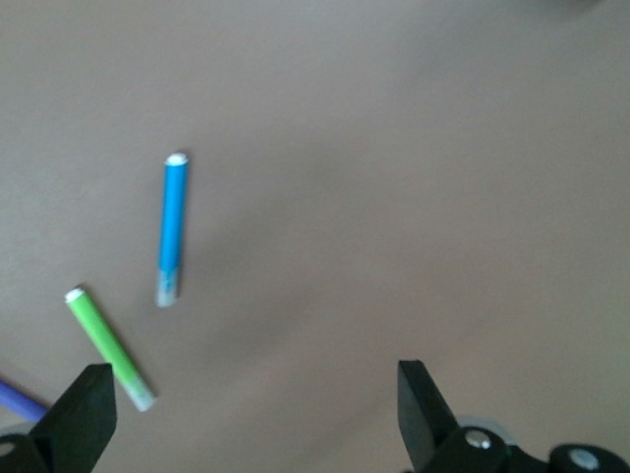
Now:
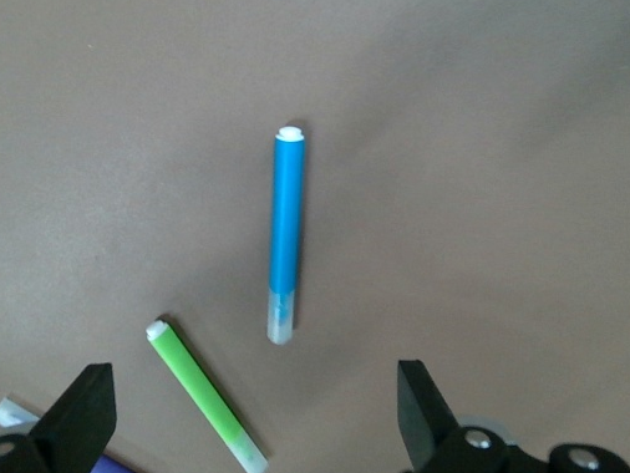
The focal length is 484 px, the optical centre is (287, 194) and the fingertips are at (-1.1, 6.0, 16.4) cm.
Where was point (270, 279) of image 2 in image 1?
[159, 261]
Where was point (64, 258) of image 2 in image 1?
[5, 238]
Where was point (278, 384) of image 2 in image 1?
[164, 338]
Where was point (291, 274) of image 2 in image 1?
[175, 257]
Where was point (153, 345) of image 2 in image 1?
[70, 306]
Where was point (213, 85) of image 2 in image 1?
[125, 121]
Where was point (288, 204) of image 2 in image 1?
[173, 210]
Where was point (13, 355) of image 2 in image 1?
out of view
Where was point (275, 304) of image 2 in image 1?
[162, 279]
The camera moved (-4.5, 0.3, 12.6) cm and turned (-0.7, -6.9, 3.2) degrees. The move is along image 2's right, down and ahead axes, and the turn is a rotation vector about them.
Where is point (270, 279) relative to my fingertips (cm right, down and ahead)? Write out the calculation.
In image 1: (159, 261)
Lens distortion: small
Without the rotation = (159, 261) rotated by (0.7, 6.9, -3.2) degrees = (223, 259)
Disparity in x = 223 - 270 = -47 px
Pixels from centre = 223 - 287 = -64 px
Depth = (focal length * move right - pixels from centre * move ahead) / disparity = (484 * (-4.5) - (-64) * 12.6) / (-47) = (-2178 - (-806.4)) / (-47) = -1371.6 / (-47) = 29.2 cm
Right of the camera = (x - centre x) * depth / focal length = (270 - 287) * 29.2 / 484 = -1.0 cm
Down from the camera = (y - centre y) * depth / focal length = (279 - 194) * 29.2 / 484 = 5.1 cm
Offset = (right, down, depth) - fingertips = (-1.0, 5.1, 29.2) - (-1.1, 6.0, 16.4) = (0.1, -0.9, 12.8) cm
Would closing now pinch that exact spot? no
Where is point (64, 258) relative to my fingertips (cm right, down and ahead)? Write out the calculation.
In image 1: (5, 238)
Lens distortion: small, but the shift is too small to rely on once the turn is undone
Depth: about 30.6 cm
Right of the camera: about -14.3 cm
Down from the camera: about 4.0 cm
Offset = (right, down, depth) - fingertips = (-14.3, 4.0, 30.6) - (-1.1, 6.0, 16.4) = (-13.2, -2.0, 14.2) cm
Would closing now pinch that exact spot? no
